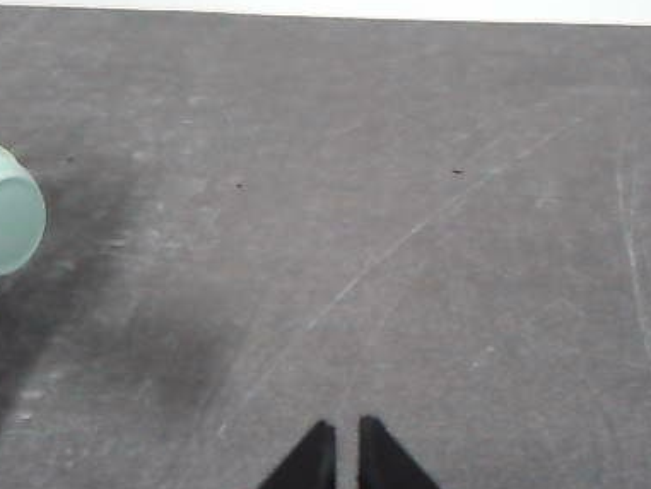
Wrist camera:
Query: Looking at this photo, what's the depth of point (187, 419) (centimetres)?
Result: about 28.1 centimetres
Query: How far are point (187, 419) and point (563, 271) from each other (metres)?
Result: about 0.192 metres
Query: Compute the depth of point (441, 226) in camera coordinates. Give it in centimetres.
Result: about 39.9 centimetres
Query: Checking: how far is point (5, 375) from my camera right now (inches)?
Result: about 11.7 inches
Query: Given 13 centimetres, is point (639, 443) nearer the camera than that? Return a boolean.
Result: false
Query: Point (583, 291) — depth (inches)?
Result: about 13.9 inches
